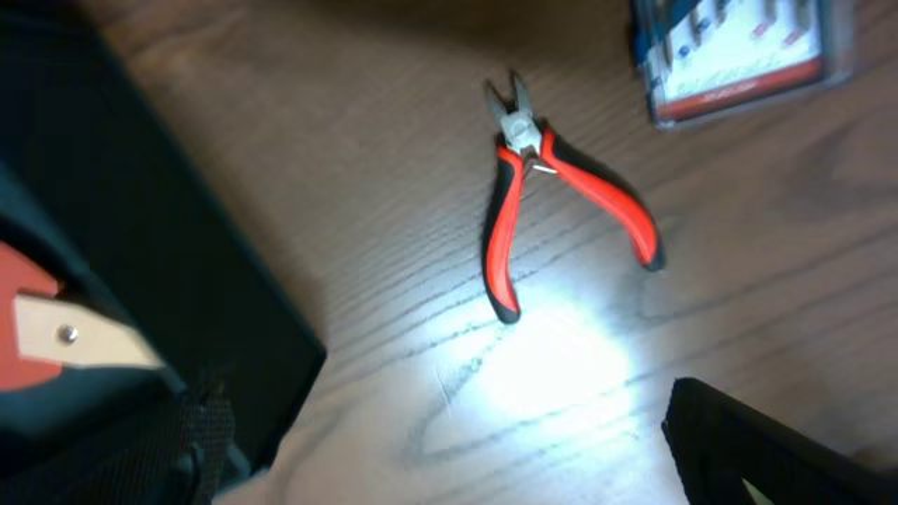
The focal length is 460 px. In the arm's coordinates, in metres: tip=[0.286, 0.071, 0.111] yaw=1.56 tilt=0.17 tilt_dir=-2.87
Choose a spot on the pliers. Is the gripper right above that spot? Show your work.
Pliers: at (531, 147)
Going straight down, the gripper lands at: (459, 253)
Offset right in the picture ≈ 0.031 m
Offset up in the picture ≈ 0.050 m
Picture right, in the arm's axes = (cos(yaw), sin(yaw)) = (cos(1.56), sin(1.56)) = (0.011, 1.000)
Picture up, in the arm's axes = (-sin(yaw), cos(yaw)) = (-1.000, 0.011)
Move = offset right × picture right + offset up × picture up = 0.031 × (0.011, 1.000) + 0.050 × (-1.000, 0.011) = (-0.050, 0.032) m
New position = tip + move = (0.286, 0.071) + (-0.050, 0.032) = (0.236, 0.103) m
Distance to move = √((-0.050)² + 0.032²) = 0.059 m
Lined up (within 0.02 m)? 0.059 ≥ 0.02, so no
